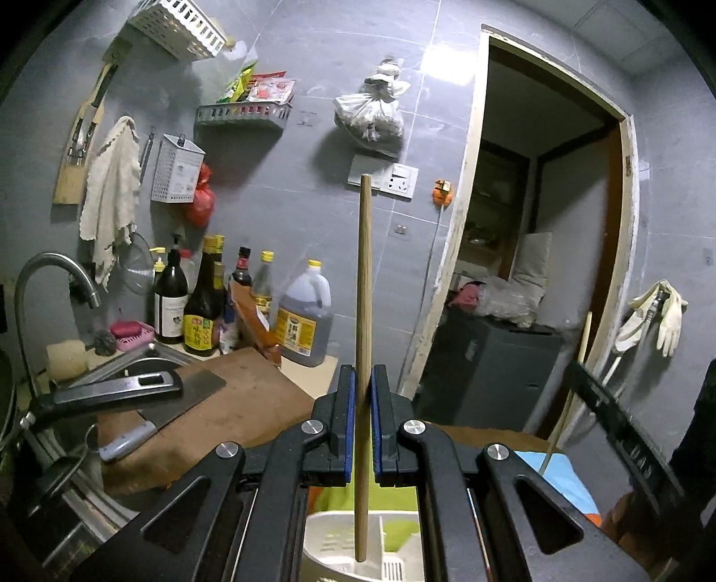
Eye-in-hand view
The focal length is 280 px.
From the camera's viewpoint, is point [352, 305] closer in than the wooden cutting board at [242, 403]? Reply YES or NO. NO
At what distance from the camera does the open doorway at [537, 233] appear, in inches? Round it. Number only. 61
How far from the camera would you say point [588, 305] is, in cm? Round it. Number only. 96
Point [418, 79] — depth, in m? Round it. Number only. 0.58
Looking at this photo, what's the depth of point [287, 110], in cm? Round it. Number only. 59
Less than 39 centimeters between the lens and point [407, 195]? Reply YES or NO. NO
